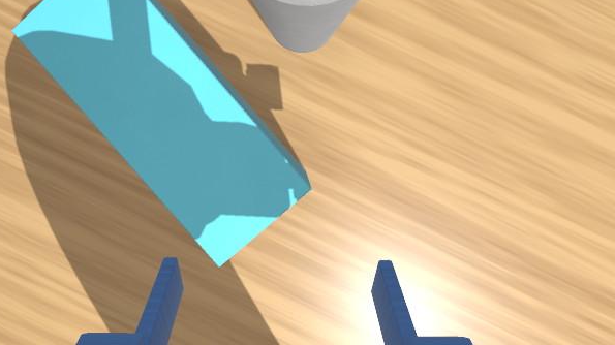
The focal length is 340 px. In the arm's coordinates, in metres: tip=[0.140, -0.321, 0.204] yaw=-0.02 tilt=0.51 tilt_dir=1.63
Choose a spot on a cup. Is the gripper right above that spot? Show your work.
Cup: at (305, 12)
Going straight down, the gripper lands at: (286, 202)
Offset right in the image ~ 0.008 m
Offset up in the image ~ 0.092 m
Image right, in the arm's axes = (cos(yaw), sin(yaw)) = (cos(-0.02), sin(-0.02)) = (1.000, -0.020)
Image up, in the arm's axes = (-sin(yaw), cos(yaw)) = (0.020, 1.000)
Move = offset right * image right + offset up * image up = 0.008 * (1.000, -0.020) + 0.092 * (0.020, 1.000) = (0.010, 0.092) m
New position = tip + move = (0.140, -0.321) + (0.010, 0.092) = (0.150, -0.229) m
Distance to move = sqrt(0.010**2 + 0.092**2) = 0.093 m
Lined up (within 0.02 m)? 0.093 >= 0.02, so no
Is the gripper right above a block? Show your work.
Block: at (164, 108)
Going straight down, the gripper lands at: (286, 202)
Offset right in the image ~ -0.052 m
Offset up in the image ~ 0.056 m
Image right, in the arm's axes = (cos(yaw), sin(yaw)) = (cos(-0.02), sin(-0.02)) = (1.000, -0.020)
Image up, in the arm's axes = (-sin(yaw), cos(yaw)) = (0.020, 1.000)
Move = offset right * image right + offset up * image up = -0.052 * (1.000, -0.020) + 0.056 * (0.020, 1.000) = (-0.051, 0.057) m
New position = tip + move = (0.140, -0.321) + (-0.051, 0.057) = (0.089, -0.264) m
Distance to move = sqrt((-0.051)**2 + 0.057**2) = 0.076 m
Lined up (within 0.02 m)? 0.076 >= 0.02, so no
